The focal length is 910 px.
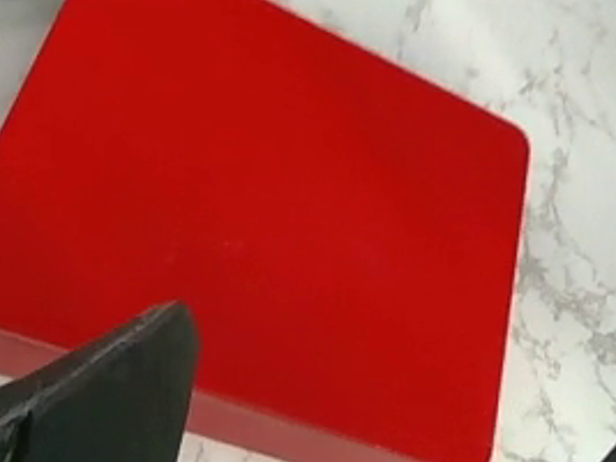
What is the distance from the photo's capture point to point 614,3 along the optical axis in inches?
26.89

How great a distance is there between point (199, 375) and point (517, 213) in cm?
19.2

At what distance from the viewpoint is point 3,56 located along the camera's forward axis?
1.528 feet

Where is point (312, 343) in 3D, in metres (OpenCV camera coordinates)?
(0.003, 0.048, 0.398)

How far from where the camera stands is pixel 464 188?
1.514 feet

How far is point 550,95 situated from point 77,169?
1.159 feet

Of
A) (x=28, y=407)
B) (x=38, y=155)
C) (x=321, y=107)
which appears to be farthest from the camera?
(x=321, y=107)

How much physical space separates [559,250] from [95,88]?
12.14 inches

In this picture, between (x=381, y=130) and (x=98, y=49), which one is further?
(x=381, y=130)

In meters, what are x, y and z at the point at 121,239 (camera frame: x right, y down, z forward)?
(-0.074, 0.003, 0.383)

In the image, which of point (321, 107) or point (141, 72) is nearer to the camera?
point (141, 72)

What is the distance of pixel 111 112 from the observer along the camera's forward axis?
1.318 feet

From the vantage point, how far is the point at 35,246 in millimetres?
370

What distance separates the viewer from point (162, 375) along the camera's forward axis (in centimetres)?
13.9

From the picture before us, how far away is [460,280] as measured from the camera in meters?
0.440

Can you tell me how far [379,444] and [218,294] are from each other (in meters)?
0.094

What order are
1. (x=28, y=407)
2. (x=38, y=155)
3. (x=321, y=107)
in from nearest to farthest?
(x=28, y=407), (x=38, y=155), (x=321, y=107)

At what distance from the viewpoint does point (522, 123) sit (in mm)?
594

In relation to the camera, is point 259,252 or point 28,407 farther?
point 259,252

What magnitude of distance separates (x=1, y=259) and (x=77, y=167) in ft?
0.160

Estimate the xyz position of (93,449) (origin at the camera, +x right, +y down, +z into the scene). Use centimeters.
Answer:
(-2.5, 2.6, 11.4)

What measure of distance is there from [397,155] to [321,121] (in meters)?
0.042

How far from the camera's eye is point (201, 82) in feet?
1.388
